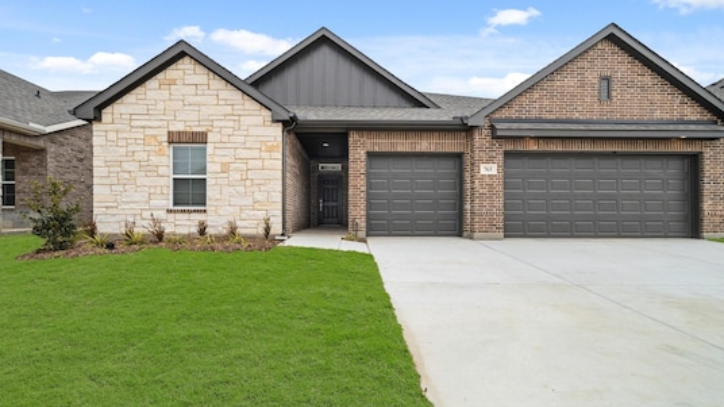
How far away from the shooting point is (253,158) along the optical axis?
442 inches

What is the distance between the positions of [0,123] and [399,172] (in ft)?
40.3

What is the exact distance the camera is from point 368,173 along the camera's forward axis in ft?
42.2

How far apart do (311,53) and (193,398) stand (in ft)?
50.3

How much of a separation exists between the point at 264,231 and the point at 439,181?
18.6ft

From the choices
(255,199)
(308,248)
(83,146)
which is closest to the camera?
(308,248)

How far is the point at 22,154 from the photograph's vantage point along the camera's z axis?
14700 mm

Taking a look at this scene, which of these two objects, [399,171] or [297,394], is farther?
[399,171]

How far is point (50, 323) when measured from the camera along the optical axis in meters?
4.43

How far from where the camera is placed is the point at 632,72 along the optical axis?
41.7ft

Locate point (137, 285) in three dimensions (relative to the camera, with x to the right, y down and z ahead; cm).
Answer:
(-322, 118, 574)

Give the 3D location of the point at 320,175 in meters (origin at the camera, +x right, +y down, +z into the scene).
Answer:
(-1.95, -1.33, 19.16)

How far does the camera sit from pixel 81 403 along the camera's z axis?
2874mm

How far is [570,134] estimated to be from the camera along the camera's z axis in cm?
1215

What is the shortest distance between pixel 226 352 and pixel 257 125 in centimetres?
852

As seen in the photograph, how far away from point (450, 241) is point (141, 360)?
9421 millimetres

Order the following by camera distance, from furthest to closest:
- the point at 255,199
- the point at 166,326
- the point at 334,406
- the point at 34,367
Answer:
the point at 255,199 > the point at 166,326 > the point at 34,367 > the point at 334,406

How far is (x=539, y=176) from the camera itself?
41.9 ft

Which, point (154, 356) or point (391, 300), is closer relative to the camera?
point (154, 356)

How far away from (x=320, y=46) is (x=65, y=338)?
1458 cm

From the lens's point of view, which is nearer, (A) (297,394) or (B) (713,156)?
(A) (297,394)

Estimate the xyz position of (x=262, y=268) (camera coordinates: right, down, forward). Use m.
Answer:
(-1.70, 1.11, 6.88)

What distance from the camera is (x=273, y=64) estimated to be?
630 inches
